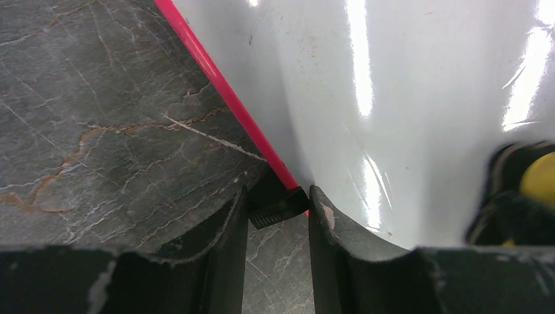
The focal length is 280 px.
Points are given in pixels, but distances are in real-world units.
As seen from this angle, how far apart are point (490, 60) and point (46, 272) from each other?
21.4cm

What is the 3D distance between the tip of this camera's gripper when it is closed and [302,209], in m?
0.017

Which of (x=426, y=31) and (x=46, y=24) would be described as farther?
(x=426, y=31)

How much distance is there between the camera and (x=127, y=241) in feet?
0.409

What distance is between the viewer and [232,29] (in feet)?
0.438

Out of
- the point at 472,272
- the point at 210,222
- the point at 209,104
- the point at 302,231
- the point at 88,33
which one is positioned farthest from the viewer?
the point at 302,231

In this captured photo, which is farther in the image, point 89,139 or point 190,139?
point 190,139

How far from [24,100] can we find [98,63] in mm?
30

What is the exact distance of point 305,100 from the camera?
6.01 inches

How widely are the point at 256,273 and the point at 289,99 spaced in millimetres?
101

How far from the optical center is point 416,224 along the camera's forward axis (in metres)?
0.190

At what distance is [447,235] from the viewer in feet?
0.638

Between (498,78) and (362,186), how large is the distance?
0.105 m

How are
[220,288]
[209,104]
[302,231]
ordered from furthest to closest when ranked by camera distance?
[302,231] → [209,104] → [220,288]

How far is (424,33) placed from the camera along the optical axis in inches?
6.10

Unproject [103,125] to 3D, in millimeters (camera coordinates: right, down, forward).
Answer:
(-76, -14, 119)

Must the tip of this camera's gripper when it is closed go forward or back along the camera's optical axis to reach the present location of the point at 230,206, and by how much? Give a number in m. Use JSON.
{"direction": "back", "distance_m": 0.037}

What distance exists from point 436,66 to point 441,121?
33 mm

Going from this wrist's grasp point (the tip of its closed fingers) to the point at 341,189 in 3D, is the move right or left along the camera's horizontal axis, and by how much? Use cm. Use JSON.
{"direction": "right", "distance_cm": 3.8}

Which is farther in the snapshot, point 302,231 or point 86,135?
point 302,231

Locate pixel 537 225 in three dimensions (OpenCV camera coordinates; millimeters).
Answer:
(114, 30, 125)

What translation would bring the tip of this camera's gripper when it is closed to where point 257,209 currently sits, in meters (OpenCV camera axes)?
(-0.011, 0.008, 0.001)

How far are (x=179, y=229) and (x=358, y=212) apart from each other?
0.107m

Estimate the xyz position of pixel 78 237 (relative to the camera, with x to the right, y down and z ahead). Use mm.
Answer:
(-83, 32, 114)

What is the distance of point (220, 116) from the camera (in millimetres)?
150

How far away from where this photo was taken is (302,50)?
0.143 m

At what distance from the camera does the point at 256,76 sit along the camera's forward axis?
144 mm
